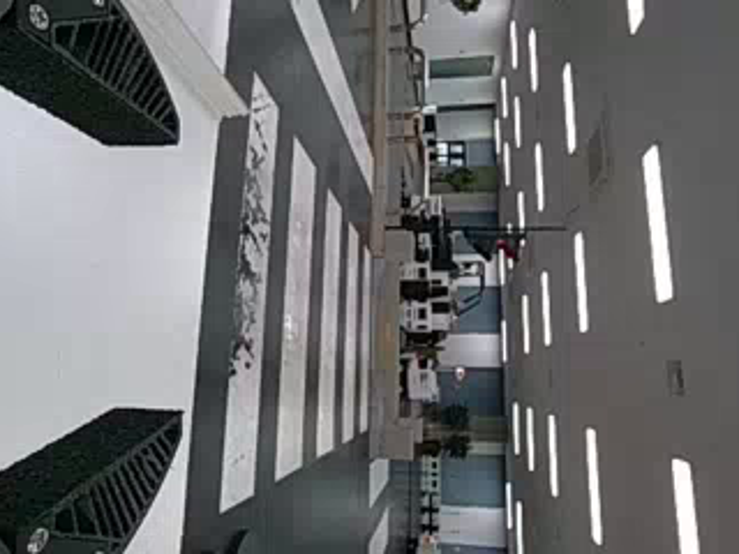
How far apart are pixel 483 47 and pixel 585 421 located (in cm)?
926.4

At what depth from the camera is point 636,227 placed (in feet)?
14.775

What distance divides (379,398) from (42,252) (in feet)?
21.680

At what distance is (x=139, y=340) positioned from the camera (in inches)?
19.17

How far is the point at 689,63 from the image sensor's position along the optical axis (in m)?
3.513

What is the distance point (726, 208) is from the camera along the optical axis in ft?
10.038

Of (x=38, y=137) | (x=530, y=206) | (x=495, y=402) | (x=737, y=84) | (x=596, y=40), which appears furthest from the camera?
(x=495, y=402)

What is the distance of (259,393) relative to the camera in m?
2.786

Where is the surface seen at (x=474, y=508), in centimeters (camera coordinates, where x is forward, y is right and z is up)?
(1331.0, 278.4, -617.2)

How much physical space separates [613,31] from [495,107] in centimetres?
809.8

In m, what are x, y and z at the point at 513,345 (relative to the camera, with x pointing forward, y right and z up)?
(12.584, 3.605, -1.709)

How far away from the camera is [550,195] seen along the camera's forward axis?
8.181m

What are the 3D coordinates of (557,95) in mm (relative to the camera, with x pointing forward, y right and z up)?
(7588, 2852, 2753)

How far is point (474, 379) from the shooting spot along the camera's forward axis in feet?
46.152

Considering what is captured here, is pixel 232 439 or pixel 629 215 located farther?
pixel 629 215

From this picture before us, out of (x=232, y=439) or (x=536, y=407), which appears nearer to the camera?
(x=232, y=439)

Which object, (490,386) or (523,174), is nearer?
(523,174)

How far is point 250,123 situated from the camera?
8.839ft

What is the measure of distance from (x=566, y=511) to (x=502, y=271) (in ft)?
25.795

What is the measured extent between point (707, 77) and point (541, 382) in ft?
21.813

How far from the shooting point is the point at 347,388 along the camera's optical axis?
5.104m

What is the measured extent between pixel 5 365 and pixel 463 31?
1263.9 cm

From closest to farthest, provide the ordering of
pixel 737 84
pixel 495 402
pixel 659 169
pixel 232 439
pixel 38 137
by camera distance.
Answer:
pixel 38 137
pixel 232 439
pixel 737 84
pixel 659 169
pixel 495 402
